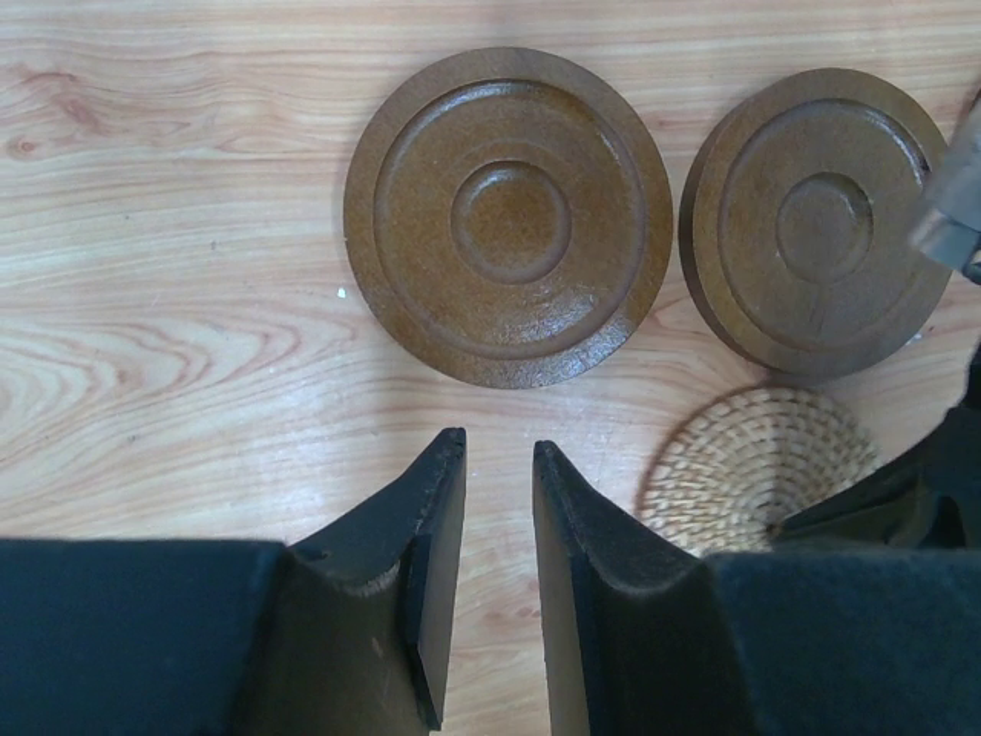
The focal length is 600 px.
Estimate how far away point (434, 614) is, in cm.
9.2
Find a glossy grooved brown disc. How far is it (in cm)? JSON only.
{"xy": [509, 195], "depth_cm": 19.9}
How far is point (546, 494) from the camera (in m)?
0.106
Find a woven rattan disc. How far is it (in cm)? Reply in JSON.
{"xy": [764, 453], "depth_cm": 23.2}
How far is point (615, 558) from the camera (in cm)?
7.5
